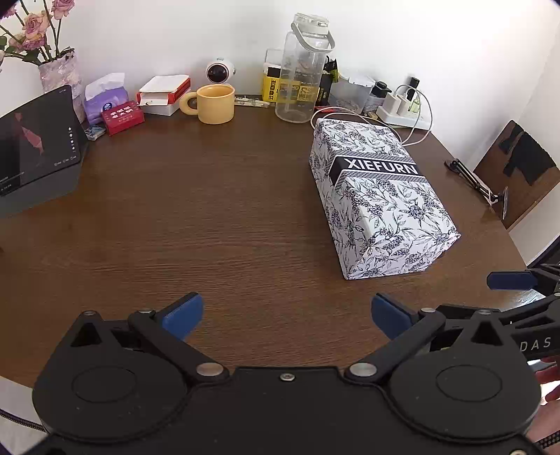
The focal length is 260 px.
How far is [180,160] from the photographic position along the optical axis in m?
0.489

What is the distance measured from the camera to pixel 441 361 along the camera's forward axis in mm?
56

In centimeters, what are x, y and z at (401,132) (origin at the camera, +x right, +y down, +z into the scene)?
(35.9, -30.5, 72.0)

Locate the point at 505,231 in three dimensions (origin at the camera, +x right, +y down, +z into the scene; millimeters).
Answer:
(596, 2, 526)

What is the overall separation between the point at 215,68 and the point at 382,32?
0.525 metres

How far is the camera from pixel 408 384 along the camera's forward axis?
0.164ft

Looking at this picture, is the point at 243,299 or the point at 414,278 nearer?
the point at 243,299

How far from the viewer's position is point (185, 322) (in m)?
0.107

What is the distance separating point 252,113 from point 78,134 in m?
0.452

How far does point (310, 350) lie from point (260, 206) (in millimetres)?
247

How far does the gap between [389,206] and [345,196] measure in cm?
6.5

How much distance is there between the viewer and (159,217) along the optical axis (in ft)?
1.292

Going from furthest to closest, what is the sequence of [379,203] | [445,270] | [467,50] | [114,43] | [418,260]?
[467,50], [114,43], [445,270], [418,260], [379,203]

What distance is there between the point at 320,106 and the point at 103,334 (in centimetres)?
78.7

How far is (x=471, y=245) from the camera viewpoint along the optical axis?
18.30 inches

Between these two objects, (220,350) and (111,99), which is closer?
(220,350)

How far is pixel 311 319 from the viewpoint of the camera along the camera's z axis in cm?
32.9

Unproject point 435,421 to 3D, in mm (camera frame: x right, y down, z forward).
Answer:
(31, 40, 37)

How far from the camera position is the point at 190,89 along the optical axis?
654mm

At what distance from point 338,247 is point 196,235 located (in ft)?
0.715

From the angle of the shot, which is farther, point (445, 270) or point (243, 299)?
point (445, 270)

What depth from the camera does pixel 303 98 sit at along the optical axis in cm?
58.8

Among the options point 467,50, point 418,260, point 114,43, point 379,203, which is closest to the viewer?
point 379,203
